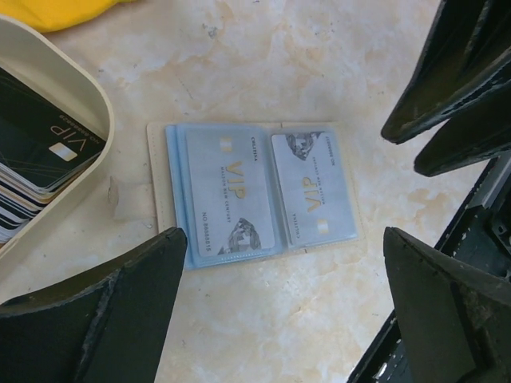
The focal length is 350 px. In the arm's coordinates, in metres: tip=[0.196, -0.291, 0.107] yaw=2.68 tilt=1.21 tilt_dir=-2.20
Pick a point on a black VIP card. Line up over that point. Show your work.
Black VIP card: at (14, 129)
Where the gripper would land: (230, 258)
Error right in the image ~ -0.120 m
Error up in the image ~ 0.052 m
Image right, in the arm's axes = (cos(yaw), sin(yaw)) = (cos(2.68), sin(2.68)) = (-0.895, 0.445)
Image up, in the arm's axes = (-sin(yaw), cos(yaw)) = (-0.445, -0.895)
Move = error right * image right + error up * image up = -0.120 * (-0.895, 0.445) + 0.052 * (-0.445, -0.895) = (0.084, -0.100) m
Target = tip + move = (0.196, -0.291) + (0.084, -0.100) = (0.280, -0.391) m
Length of the move = sqrt(0.084**2 + (-0.100)**2) = 0.131 m
Lined up before the move (within 0.02 m)? 0.131 >= 0.02, so no
